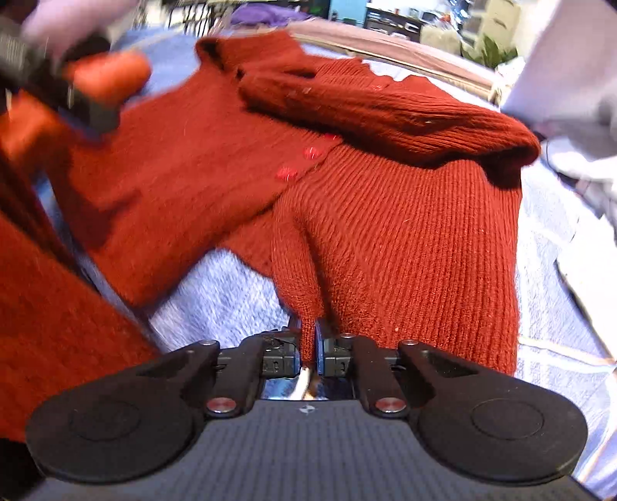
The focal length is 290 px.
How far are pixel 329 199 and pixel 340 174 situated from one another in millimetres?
40

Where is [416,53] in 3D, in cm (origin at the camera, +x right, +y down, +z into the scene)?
(38.2, -72.4, 80.4)

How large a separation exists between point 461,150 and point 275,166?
0.182m

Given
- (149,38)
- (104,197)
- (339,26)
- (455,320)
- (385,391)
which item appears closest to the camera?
(385,391)

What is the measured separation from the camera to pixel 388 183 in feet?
0.749

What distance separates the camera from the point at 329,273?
156mm

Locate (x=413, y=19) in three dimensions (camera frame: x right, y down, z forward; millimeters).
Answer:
(1539, -3517, 3040)

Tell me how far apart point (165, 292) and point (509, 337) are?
20.3 cm

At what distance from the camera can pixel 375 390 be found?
0.063 metres

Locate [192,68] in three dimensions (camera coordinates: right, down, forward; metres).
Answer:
(-0.211, -0.332, 0.405)

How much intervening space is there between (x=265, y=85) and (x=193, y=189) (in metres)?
0.165

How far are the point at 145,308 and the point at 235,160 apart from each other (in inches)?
5.33

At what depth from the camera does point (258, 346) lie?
92mm

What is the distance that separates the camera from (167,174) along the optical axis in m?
0.203

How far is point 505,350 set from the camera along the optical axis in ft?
0.408

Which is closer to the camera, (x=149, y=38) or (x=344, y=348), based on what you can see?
(x=344, y=348)

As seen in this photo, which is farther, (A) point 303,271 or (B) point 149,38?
(B) point 149,38

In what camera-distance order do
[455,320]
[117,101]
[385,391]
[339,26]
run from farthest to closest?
[339,26], [117,101], [455,320], [385,391]

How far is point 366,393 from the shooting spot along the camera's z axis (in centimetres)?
6.2

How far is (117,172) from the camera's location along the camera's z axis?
0.206 meters

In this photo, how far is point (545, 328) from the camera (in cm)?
15.4

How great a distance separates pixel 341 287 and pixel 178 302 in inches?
3.74
